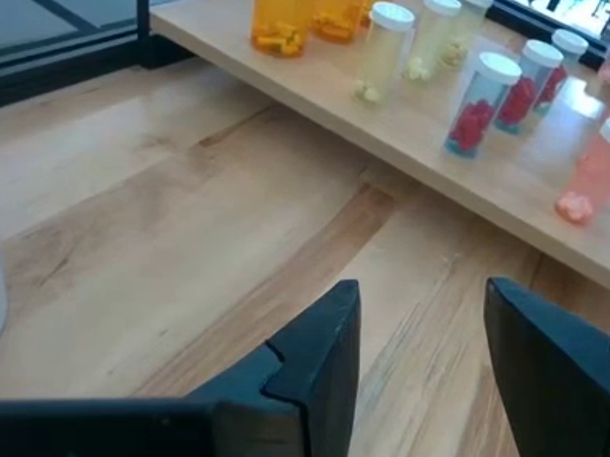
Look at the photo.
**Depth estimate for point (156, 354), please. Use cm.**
About 22.0 cm

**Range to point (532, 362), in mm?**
About 77 mm

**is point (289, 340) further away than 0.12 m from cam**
Nope

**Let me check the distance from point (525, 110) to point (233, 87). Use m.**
About 0.212 m

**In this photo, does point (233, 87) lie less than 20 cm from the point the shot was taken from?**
Nope

